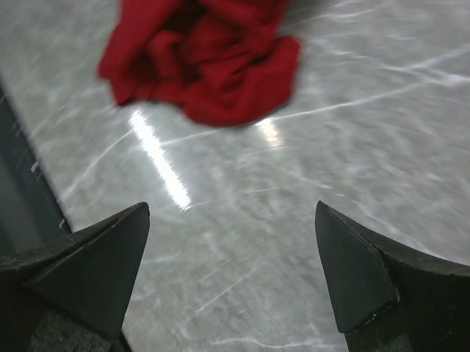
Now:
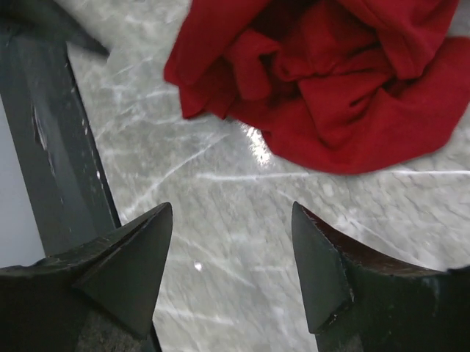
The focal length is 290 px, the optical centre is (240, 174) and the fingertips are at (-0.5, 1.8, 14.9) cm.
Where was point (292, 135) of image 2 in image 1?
[199, 101]
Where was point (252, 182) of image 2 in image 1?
[175, 145]
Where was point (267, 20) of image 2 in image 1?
[173, 28]
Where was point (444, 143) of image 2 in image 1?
[287, 96]
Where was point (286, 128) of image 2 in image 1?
[194, 99]
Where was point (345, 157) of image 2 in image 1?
[236, 113]
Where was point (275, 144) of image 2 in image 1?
[187, 110]
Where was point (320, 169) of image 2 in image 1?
[221, 125]
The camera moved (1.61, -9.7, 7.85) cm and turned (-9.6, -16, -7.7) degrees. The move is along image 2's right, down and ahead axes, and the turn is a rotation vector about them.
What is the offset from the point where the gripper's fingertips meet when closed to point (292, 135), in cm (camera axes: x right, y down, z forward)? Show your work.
Same point in image 1: (199, 101)
Lens distortion: small
Without the rotation = (199, 101) rotated by (9.6, 16, 7.7) degrees = (295, 46)
Parallax in y = 46 - 135 = -89 px
Pixels from centre = 46 - 174 = -128 px
Depth = (focal length * move down - pixels from centre * move ahead) / parallax = (290 * (-9.7) - (-128) * 7.85) / (-89) = (-2813 - (-1004.8)) / (-89) = -1808.2 / (-89) = 20.3 cm
Right of the camera = (x - centre x) * depth / focal length = (292 - 240) * 20.3 / 290 = 3.6 cm
Down from the camera = (y - centre y) * depth / focal length = (135 - 174) * 20.3 / 290 = -2.7 cm
From the fingertips = (right, down, depth) - fingertips = (3.6, -2.7, 20.3) - (-0.5, 1.8, 14.9) = (4.1, -4.5, 5.4) cm
Between the fingers? no
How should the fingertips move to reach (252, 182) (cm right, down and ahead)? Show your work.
Same point in image 1: (175, 145)
Lens distortion: small
Without the rotation = (175, 145) rotated by (9.6, 16, 7.7) degrees = (264, 92)
Parallax in y = 92 - 182 = -90 px
Pixels from centre = 92 - 174 = -82 px
Depth = (focal length * move down - pixels from centre * move ahead) / parallax = (290 * (-9.7) - (-82) * 7.85) / (-90) = (-2813 - (-643.7)) / (-90) = -2169.3 / (-90) = 24.1 cm
Right of the camera = (x - centre x) * depth / focal length = (252 - 240) * 24.1 / 290 = 1.0 cm
Down from the camera = (y - centre y) * depth / focal length = (182 - 174) * 24.1 / 290 = 0.7 cm
From the fingertips = (right, down, depth) - fingertips = (1.0, 0.7, 24.1) - (-0.5, 1.8, 14.9) = (1.5, -1.1, 9.2) cm
Between the fingers? no
